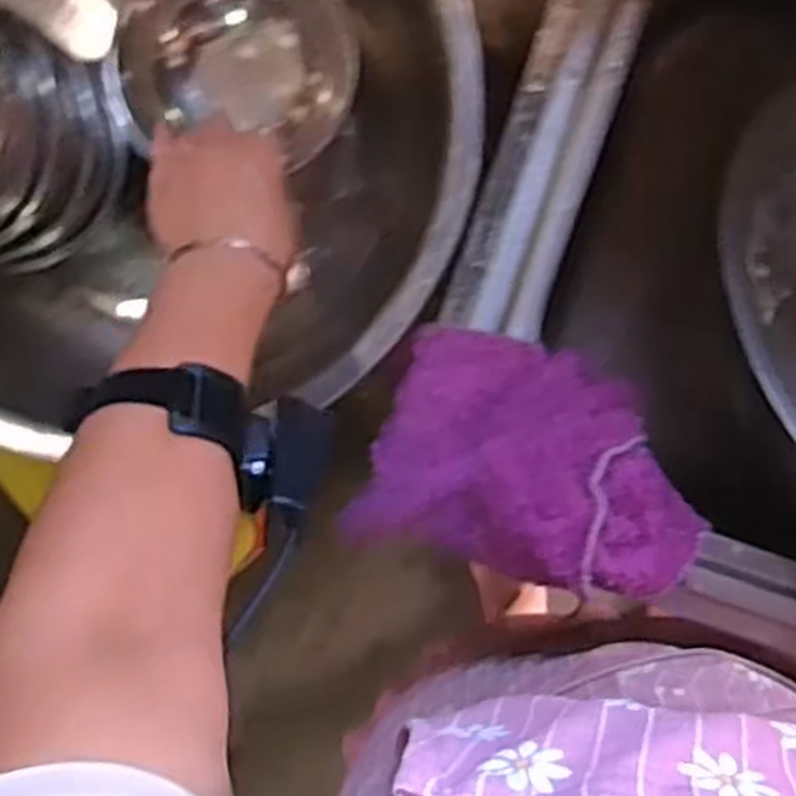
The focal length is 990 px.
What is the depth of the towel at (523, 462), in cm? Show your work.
Edges: (374, 441), (706, 530)
True size ≈ 18.4 cm
Size in the image = √((706 − 374)² + (530 − 441)²) = 344 px
Distance from the camera = focal length × true size / size in the image = 990 × 18.4 / 344 = 53.0 cm
